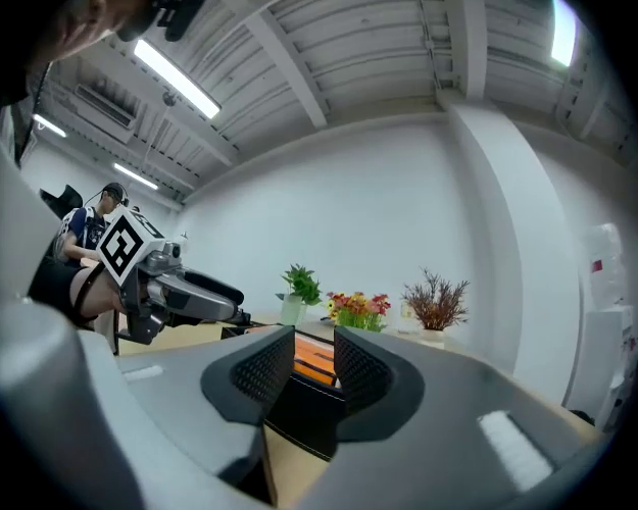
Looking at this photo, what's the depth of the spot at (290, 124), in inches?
64.8 inches
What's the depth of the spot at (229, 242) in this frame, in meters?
1.833 meters
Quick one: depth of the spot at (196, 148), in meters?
1.942 meters
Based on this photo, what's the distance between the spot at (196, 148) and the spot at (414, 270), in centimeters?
356.3 centimeters
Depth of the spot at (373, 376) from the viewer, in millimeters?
66 millimeters
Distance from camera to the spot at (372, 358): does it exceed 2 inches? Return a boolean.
true
